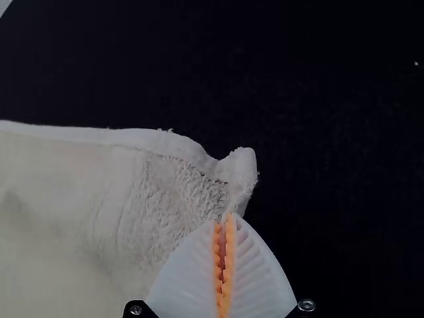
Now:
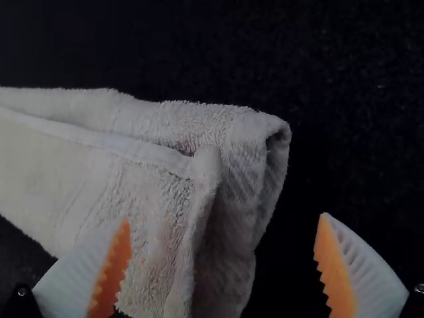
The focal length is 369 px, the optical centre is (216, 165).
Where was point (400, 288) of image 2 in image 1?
on the gripper
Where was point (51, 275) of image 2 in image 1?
on the gripper
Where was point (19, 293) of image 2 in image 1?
on the gripper
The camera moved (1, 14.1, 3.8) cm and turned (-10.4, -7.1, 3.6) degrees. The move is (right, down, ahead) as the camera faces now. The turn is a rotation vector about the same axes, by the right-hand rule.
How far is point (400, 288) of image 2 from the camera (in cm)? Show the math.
In image 1: it moves with the camera, so can't triangulate
Estimated depth ~ 8.3 cm
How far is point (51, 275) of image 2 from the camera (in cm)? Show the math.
In image 1: it moves with the camera, so can't triangulate
Estimated depth ~ 9.0 cm
